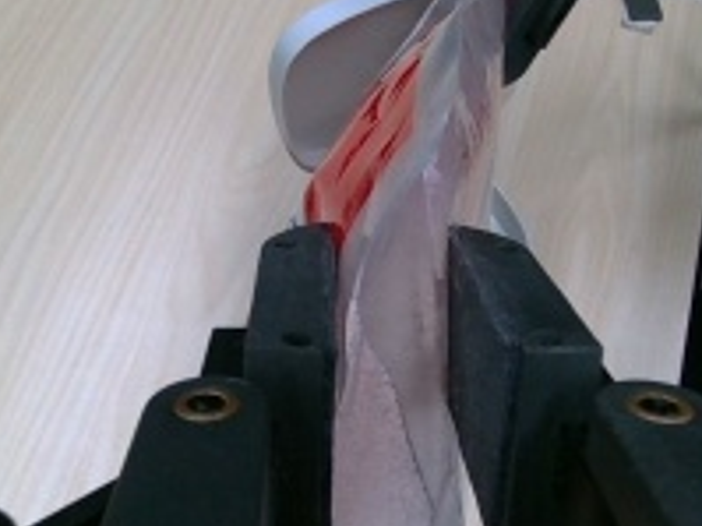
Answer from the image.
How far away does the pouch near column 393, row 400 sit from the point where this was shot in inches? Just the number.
4.3

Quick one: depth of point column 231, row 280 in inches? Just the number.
16.4

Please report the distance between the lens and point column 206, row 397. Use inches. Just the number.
3.1

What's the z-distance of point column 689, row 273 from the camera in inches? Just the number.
16.2

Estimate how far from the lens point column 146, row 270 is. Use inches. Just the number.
16.6

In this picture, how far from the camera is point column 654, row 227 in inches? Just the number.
16.8

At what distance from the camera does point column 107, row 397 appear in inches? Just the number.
15.3

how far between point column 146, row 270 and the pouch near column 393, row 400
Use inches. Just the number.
13.2

